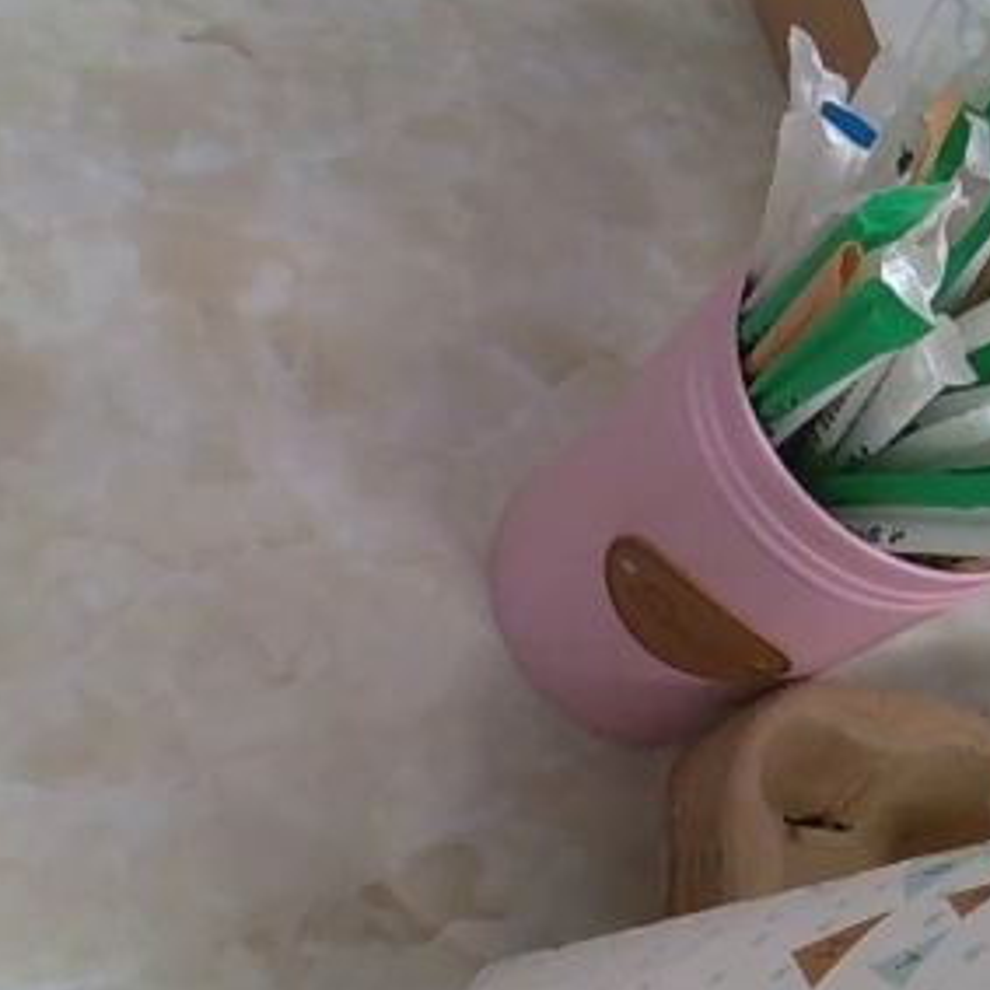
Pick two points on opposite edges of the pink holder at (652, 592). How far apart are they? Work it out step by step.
Physical size: about 9.1 cm
Edges: (588, 430), (818, 669)
Size in the image = sqrt((818 - 588)^2 + (669 - 430)^2) = 332 px
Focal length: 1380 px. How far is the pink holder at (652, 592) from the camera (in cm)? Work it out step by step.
Distance = focal length * physical size / size in the image = 1380 * 9.1 / 332 = 37.8 cm
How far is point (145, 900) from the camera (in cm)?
37.7
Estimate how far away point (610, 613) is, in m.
0.387
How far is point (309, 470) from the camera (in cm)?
44.5
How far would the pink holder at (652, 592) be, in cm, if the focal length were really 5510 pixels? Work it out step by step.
Distance = focal length * physical size / size in the image = 5510 * 9.1 / 332 = 151.0 cm
